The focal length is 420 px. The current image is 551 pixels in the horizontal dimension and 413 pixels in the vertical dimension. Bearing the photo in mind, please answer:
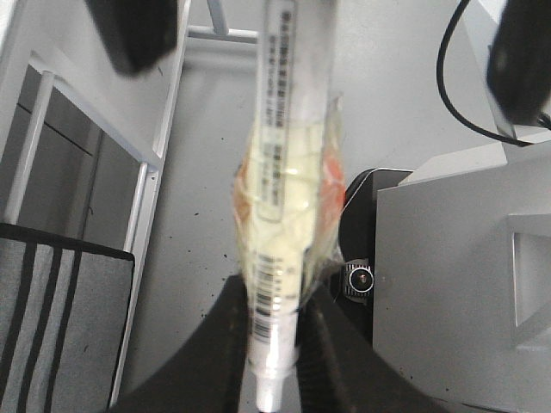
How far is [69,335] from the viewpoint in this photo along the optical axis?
43.4cm

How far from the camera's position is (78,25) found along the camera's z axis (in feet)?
1.341

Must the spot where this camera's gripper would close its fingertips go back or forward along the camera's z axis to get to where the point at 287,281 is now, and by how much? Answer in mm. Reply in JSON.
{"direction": "back", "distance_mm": 23}

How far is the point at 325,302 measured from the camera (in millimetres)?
98

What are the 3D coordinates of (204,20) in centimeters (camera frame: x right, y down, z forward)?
(-18.0, -42.6, 107.5)

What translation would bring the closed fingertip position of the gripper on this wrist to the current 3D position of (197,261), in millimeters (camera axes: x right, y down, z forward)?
(-190, 144, 916)

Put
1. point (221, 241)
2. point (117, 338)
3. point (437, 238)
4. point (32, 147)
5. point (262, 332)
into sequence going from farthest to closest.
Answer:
point (221, 241)
point (437, 238)
point (117, 338)
point (32, 147)
point (262, 332)

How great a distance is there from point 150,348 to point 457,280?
716 mm

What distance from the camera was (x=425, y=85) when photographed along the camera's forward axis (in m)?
1.146

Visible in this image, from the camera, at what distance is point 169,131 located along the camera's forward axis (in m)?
0.711

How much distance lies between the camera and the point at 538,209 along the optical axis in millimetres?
439

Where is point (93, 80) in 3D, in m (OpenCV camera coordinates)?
(-0.190, -0.113, 0.445)

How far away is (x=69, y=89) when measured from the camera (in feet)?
1.298

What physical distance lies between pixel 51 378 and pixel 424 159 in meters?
0.949

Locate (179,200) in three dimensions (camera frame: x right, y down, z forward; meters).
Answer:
(-0.244, 0.029, 1.072)

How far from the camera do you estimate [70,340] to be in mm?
435

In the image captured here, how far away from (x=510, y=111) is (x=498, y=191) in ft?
1.590

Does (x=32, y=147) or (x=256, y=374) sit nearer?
(x=256, y=374)

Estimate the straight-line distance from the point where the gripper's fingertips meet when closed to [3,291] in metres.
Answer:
0.308

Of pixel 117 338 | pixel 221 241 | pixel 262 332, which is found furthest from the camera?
pixel 221 241

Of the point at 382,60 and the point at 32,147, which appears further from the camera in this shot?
the point at 382,60

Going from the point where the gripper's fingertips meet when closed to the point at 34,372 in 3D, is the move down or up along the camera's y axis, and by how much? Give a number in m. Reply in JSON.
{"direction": "down", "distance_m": 0.128}

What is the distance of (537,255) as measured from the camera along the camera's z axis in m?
0.410

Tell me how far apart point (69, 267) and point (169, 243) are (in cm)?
63.1

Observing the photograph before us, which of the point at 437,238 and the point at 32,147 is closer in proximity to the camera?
the point at 32,147

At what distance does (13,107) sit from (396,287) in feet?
2.111

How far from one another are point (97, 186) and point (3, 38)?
85.5 cm
